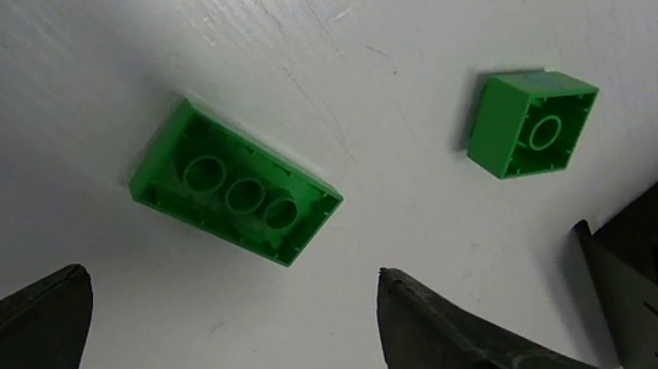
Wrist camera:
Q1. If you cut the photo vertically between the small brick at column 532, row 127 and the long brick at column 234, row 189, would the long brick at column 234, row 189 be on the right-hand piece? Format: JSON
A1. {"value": "no"}

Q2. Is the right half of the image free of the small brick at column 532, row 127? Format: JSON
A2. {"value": "no"}

